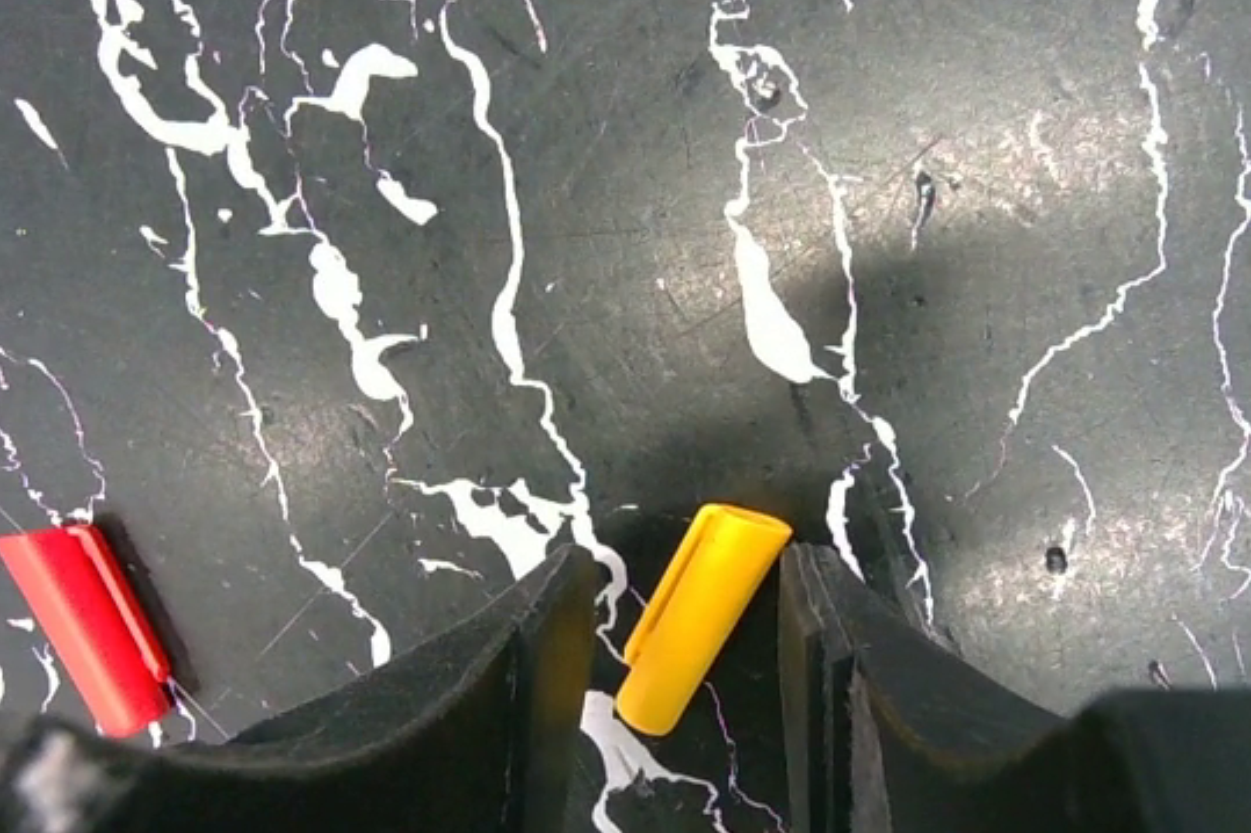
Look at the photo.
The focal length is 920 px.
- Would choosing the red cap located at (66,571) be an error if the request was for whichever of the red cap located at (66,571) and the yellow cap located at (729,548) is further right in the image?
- Yes.
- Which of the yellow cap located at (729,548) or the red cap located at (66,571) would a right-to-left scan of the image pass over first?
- The yellow cap.
